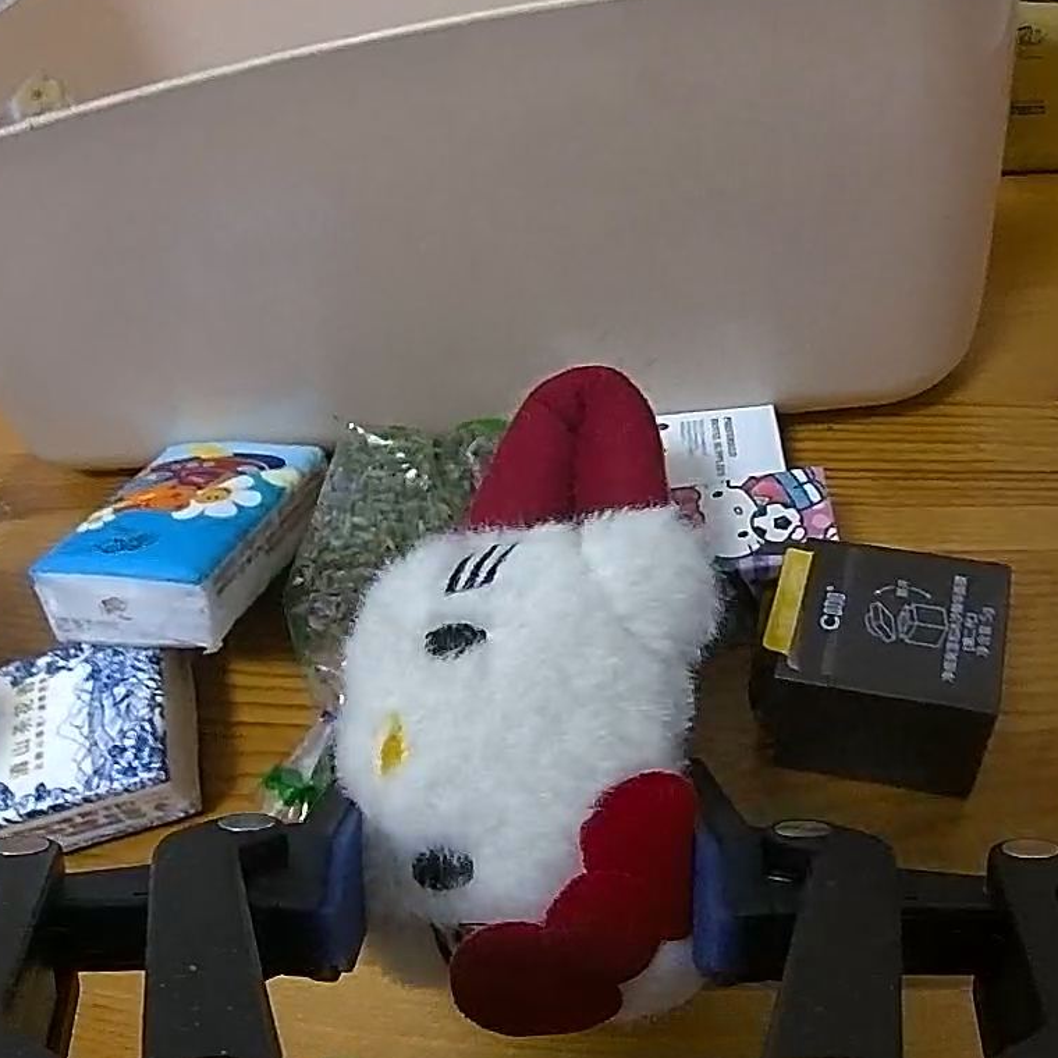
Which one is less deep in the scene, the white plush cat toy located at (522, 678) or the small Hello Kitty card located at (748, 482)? Pretty sure it's the white plush cat toy.
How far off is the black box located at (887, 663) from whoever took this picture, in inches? Its depth is about 6 inches.
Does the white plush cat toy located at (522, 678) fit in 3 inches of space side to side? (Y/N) Y
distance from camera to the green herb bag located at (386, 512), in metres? Looks like 0.21 metres.
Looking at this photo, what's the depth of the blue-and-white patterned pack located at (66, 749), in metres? About 0.20 metres from the camera.
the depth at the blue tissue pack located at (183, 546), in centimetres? I'd estimate 21 centimetres.
